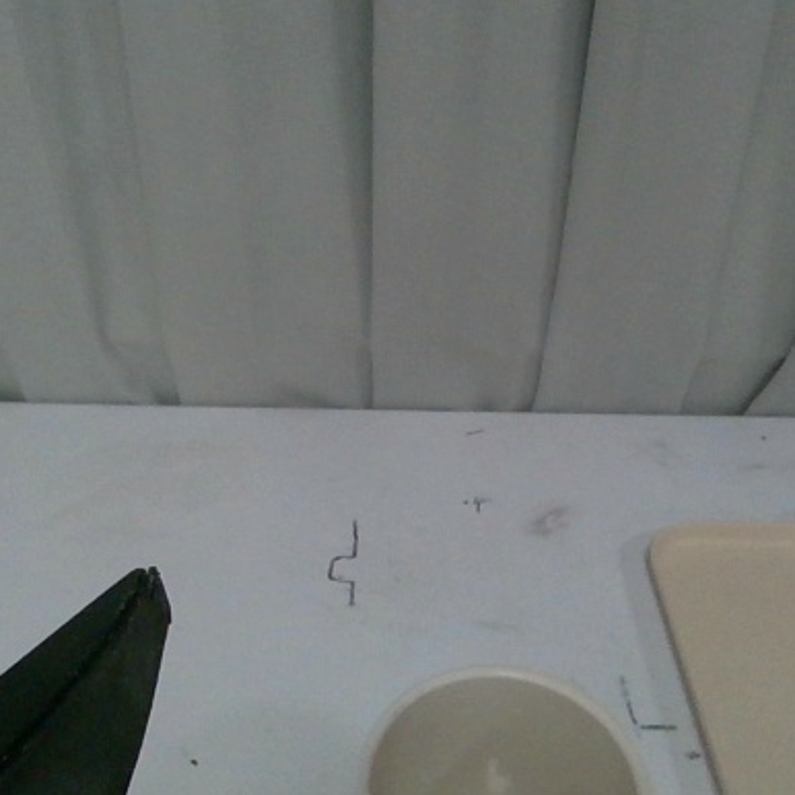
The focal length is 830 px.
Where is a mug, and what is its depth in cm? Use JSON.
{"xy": [509, 793], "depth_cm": 33.5}
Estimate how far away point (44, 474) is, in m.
0.55
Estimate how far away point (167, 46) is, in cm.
44.8
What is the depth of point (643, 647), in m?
0.42
